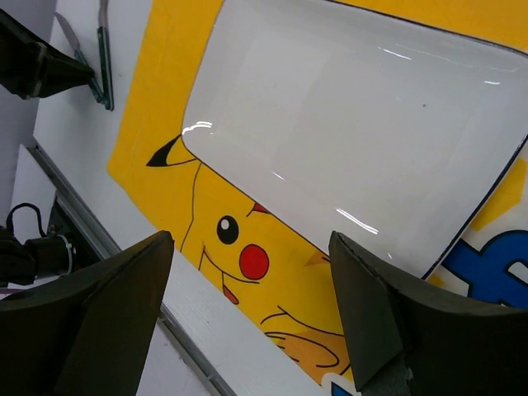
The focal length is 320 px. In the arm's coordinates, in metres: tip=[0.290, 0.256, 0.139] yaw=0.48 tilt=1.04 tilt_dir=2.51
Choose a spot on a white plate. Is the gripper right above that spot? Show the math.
White plate: pixel (373, 127)
Going straight down, the gripper lands at: (339, 227)
Offset right in the picture ≈ 0.024 m
Offset up in the picture ≈ 0.068 m
Picture right, in the arm's axes = (cos(yaw), sin(yaw)) = (cos(0.48), sin(0.48)) = (0.887, 0.462)
Picture up, in the arm's axes = (-sin(yaw), cos(yaw)) = (-0.462, 0.887)
Move = offset right · picture right + offset up · picture up = 0.024 · (0.887, 0.462) + 0.068 · (-0.462, 0.887) = (-0.010, 0.071) m
Target = tip + move = (0.290, 0.256) + (-0.010, 0.071) = (0.280, 0.327) m
Length of the move = √((-0.010)² + 0.071²) = 0.072 m
Lined up (within 0.02 m)? 0.072 ≥ 0.02, so no
